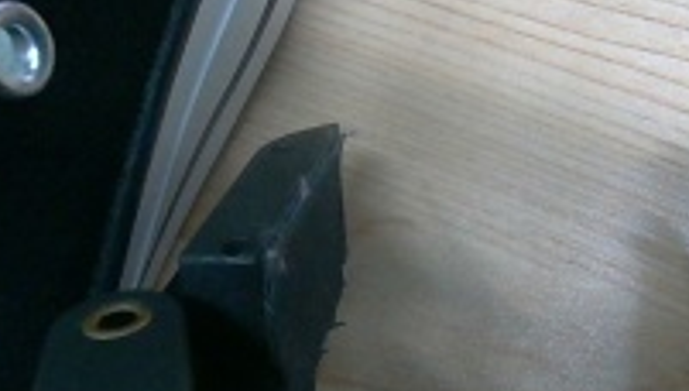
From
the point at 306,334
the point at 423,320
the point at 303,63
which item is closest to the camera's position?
the point at 306,334

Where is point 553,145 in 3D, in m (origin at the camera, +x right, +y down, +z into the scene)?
(0.034, -0.008, 0.116)

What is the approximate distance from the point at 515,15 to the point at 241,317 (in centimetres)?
8.3

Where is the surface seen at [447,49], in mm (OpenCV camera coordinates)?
(18, -25, 127)

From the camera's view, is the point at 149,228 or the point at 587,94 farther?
the point at 587,94

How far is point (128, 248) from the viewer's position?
8.4cm

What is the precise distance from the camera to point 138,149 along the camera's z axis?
0.297ft

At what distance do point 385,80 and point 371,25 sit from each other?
1.2cm

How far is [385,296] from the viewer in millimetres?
108

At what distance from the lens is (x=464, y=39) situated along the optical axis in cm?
12.7

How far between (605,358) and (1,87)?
0.265 ft

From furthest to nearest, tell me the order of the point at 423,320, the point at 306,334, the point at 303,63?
the point at 303,63 > the point at 423,320 > the point at 306,334

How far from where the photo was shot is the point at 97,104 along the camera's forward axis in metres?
0.091

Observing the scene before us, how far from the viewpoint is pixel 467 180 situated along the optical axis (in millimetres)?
115

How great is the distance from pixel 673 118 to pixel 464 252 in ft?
0.137

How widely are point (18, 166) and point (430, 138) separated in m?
0.059

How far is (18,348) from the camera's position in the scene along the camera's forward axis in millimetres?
75

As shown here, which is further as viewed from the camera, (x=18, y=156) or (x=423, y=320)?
(x=423, y=320)

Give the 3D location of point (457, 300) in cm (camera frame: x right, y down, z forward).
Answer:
(1.6, 1.5, 10.7)

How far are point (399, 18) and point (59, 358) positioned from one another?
87mm

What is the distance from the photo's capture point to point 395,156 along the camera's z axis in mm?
118

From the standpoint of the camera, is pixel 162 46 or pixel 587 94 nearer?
pixel 162 46

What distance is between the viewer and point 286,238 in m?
0.072
